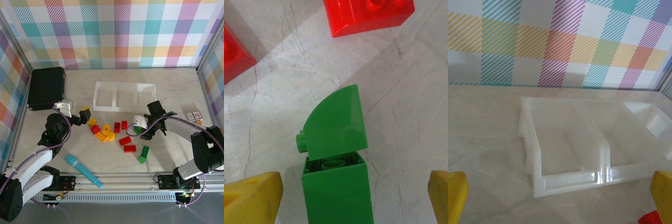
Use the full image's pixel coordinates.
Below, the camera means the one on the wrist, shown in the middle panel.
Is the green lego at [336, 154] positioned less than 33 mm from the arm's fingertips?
yes

